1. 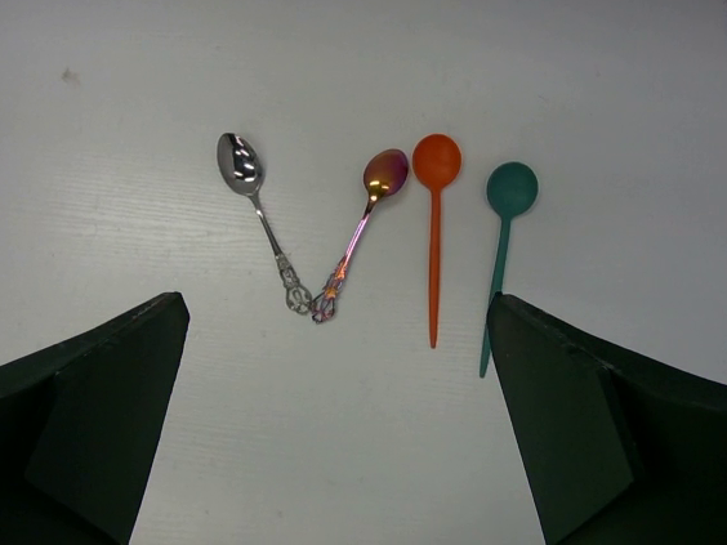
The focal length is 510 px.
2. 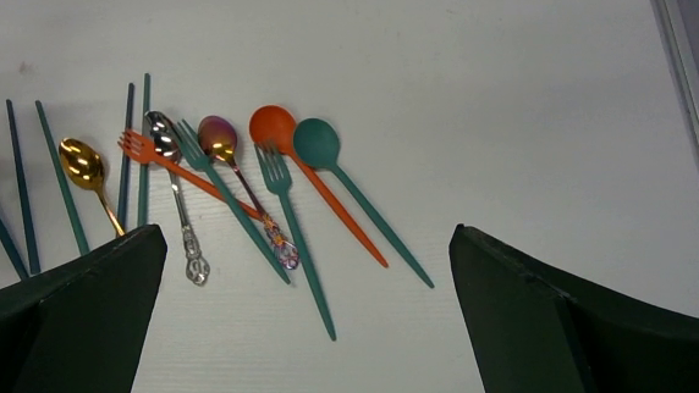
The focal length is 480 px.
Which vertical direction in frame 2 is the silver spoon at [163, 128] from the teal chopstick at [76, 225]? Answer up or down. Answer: up
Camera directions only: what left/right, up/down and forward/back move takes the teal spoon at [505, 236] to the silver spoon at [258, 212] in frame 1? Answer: 203 mm left; 19 mm up; 13 mm forward
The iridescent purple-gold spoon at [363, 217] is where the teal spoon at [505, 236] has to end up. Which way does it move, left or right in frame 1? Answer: left
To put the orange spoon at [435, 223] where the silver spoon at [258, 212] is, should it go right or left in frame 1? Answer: left
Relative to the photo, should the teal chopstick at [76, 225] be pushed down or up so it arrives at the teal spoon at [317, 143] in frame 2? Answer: up
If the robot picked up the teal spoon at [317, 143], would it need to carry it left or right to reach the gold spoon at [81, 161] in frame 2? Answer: left
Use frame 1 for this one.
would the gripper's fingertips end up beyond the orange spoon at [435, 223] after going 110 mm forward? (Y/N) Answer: N
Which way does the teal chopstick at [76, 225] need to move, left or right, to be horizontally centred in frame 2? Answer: right
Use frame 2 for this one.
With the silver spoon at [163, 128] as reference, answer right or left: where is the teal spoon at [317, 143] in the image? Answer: right
